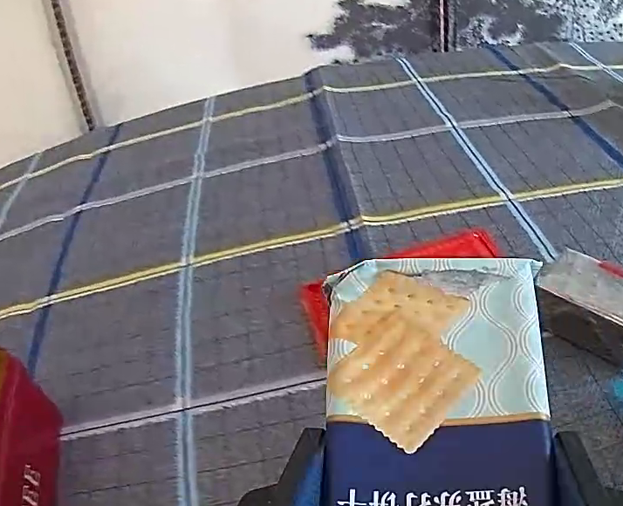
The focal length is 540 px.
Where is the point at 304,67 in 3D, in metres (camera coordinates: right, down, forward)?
(-0.019, -0.249, 0.699)

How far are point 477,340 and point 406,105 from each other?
0.372 m

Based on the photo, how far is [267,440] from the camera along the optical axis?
0.746 feet

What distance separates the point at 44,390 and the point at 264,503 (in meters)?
0.241

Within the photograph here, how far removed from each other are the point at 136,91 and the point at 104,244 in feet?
1.281

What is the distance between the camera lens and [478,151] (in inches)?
15.04

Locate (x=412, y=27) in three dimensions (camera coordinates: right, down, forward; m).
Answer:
(0.121, -0.306, 0.672)

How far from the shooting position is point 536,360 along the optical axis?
115mm

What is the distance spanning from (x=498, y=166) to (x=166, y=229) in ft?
0.784

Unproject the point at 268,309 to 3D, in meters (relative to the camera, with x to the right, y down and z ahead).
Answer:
(-0.024, 0.030, 0.292)

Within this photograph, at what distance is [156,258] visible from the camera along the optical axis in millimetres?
348

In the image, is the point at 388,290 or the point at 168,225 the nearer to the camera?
the point at 388,290

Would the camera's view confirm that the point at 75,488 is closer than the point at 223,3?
Yes

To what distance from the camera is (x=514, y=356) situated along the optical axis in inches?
4.59

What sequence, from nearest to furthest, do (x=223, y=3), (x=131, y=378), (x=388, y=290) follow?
1. (x=388, y=290)
2. (x=131, y=378)
3. (x=223, y=3)

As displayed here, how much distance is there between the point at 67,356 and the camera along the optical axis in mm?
294

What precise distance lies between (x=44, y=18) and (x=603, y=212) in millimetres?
687

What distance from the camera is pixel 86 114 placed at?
2.282 feet

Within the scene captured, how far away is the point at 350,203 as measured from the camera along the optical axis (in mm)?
351

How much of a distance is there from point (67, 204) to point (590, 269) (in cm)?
40.9

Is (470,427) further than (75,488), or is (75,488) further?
(75,488)

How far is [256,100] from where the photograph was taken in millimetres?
524

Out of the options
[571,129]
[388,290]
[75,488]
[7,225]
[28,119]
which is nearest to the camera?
[388,290]
